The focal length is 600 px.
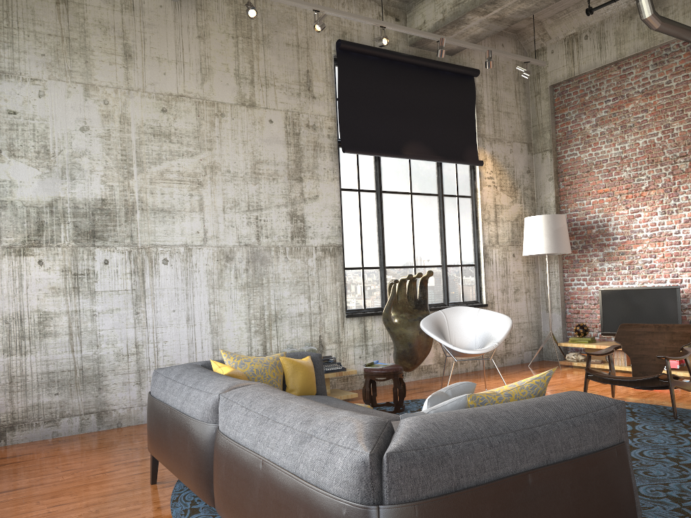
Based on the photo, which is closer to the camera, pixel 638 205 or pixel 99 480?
pixel 99 480

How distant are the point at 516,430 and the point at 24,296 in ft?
16.8

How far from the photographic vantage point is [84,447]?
5.36 meters

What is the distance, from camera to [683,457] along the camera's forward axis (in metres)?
4.24

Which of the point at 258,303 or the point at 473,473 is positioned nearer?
the point at 473,473

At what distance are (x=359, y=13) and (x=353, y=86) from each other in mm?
1030

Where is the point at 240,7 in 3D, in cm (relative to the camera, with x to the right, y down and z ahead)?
(-123, -319, 703)

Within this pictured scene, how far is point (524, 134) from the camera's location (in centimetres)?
963

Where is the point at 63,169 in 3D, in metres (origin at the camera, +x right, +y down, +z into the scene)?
(-2.79, -1.08, 5.93)

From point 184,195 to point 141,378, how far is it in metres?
2.02

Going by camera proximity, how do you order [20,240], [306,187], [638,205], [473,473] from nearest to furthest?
1. [473,473]
2. [20,240]
3. [306,187]
4. [638,205]

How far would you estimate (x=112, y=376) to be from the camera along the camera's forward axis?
6.10 metres

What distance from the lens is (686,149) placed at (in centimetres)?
778

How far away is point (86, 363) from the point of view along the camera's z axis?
19.6ft

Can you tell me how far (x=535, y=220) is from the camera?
8.72m

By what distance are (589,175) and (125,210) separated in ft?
21.7

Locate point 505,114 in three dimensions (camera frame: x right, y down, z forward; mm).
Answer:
(2521, -2581, 9410)

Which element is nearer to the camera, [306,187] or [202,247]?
[202,247]

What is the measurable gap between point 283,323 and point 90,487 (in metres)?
3.28

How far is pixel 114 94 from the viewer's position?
20.4ft

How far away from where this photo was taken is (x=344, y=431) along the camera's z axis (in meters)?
2.08

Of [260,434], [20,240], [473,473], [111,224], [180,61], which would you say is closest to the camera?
[473,473]

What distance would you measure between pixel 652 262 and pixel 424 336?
3.43m
